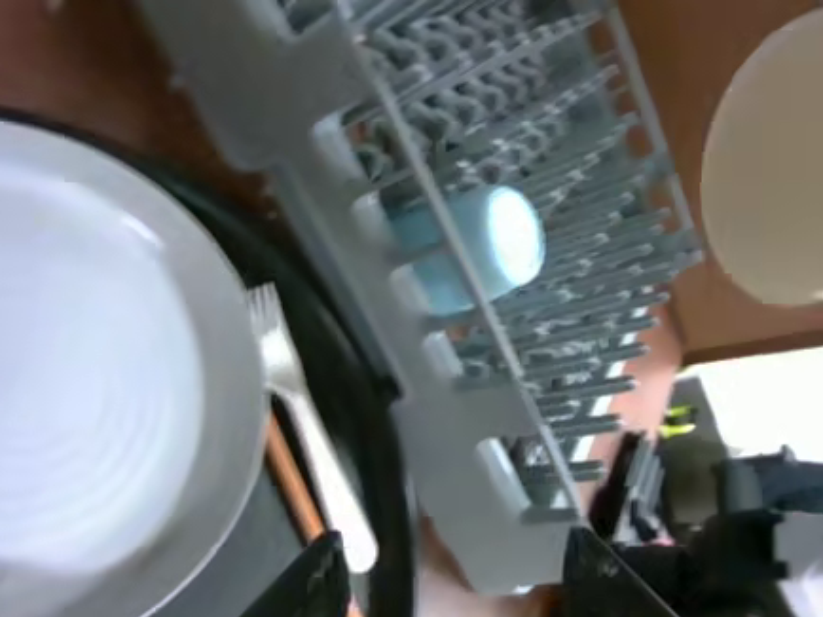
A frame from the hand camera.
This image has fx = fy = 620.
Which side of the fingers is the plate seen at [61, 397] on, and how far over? left by 152 millimeters
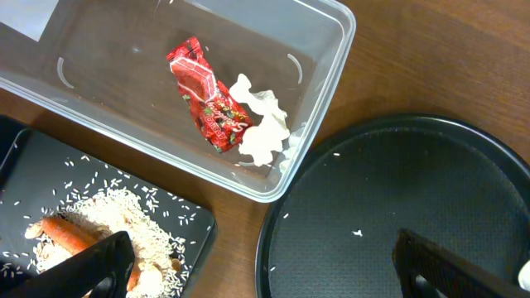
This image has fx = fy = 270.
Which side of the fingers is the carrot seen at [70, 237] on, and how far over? left by 211 millimeters
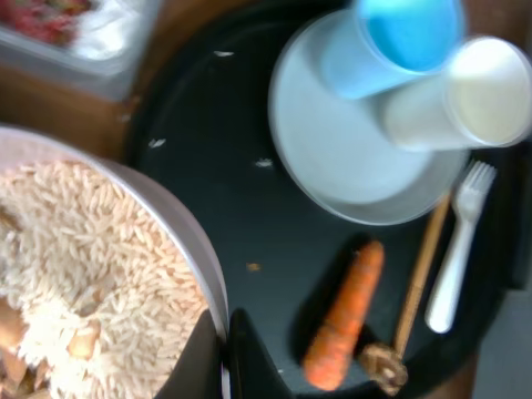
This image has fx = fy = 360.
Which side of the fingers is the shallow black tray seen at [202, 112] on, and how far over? left by 22 millimeters
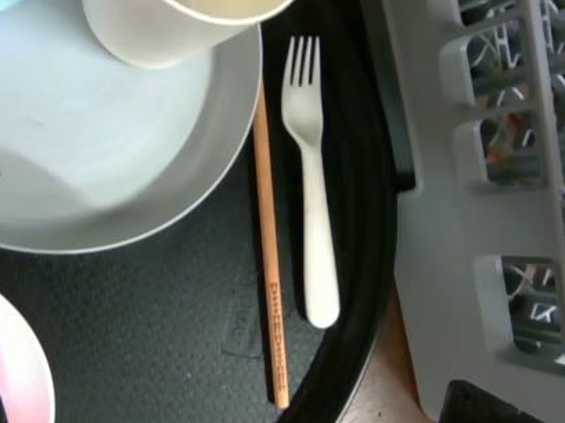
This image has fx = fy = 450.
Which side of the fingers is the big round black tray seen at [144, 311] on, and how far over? left by 41 millimeters
